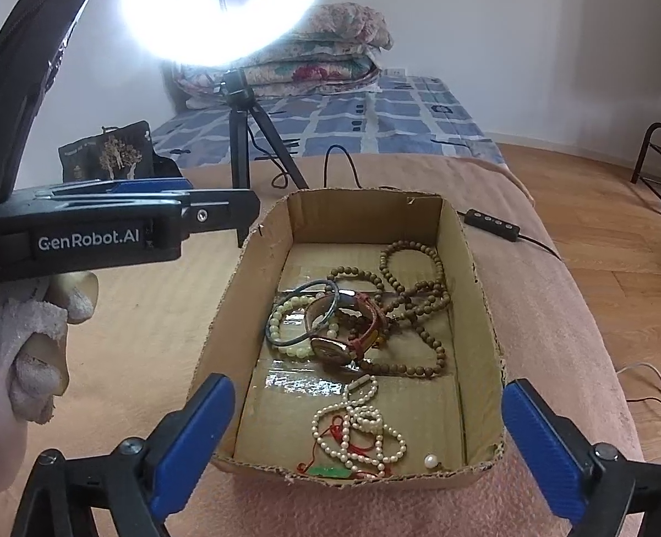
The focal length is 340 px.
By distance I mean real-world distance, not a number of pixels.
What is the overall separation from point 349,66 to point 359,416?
1.05 meters

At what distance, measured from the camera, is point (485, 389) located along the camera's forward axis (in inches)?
6.85

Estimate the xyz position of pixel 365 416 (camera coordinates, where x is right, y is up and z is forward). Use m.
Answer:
(0.021, -0.096, 0.205)

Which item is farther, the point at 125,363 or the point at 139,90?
the point at 139,90

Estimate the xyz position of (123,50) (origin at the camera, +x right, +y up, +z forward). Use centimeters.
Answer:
(-67.6, 68.4, 75.5)

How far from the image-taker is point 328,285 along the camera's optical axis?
29.9 centimetres

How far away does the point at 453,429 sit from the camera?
193mm

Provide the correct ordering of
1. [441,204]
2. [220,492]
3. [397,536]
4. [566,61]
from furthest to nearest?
[566,61] → [441,204] → [220,492] → [397,536]

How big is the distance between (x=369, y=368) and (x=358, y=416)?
4.2 centimetres

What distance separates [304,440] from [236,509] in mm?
67

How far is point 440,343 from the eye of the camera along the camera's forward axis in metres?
0.25

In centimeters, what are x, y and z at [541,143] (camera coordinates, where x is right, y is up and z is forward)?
(108.0, 66.5, 143.3)

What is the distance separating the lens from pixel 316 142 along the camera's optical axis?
0.65m

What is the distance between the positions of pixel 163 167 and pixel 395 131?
1.547ft

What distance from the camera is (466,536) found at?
141mm

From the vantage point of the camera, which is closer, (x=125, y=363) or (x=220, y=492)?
(x=220, y=492)

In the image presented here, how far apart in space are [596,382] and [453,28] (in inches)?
60.84

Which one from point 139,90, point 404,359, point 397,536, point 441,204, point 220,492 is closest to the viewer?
point 397,536

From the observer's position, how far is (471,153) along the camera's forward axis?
57.3cm

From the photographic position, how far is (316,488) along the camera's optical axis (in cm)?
17.8

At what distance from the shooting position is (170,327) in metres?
0.29

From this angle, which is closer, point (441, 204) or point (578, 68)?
point (441, 204)

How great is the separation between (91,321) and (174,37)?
12.55 inches
